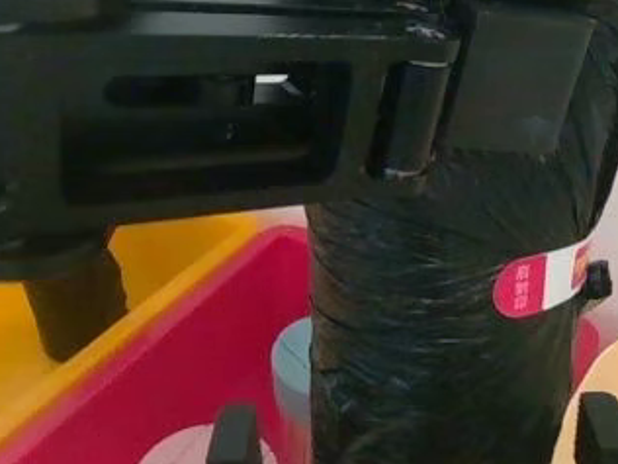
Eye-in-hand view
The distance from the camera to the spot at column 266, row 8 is 9.6 centimeters.
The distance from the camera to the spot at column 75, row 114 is 8.3 centimeters.
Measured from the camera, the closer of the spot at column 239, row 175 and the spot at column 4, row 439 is the spot at column 239, row 175.
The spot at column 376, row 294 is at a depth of 11.9 centimeters.
